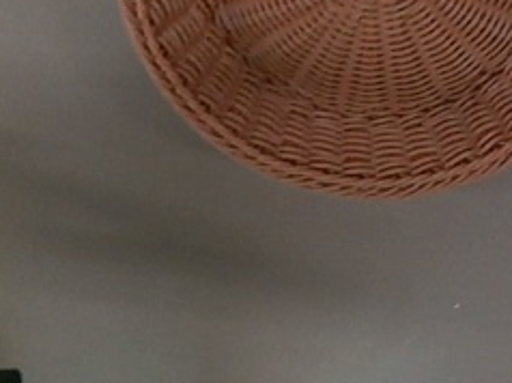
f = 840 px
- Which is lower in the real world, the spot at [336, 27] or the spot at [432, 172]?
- the spot at [336, 27]
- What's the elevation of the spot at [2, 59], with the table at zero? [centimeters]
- 0.0 cm
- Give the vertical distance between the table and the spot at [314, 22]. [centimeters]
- 1.6 cm
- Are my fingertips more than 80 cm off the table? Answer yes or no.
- no
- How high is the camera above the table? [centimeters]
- 51.1 cm
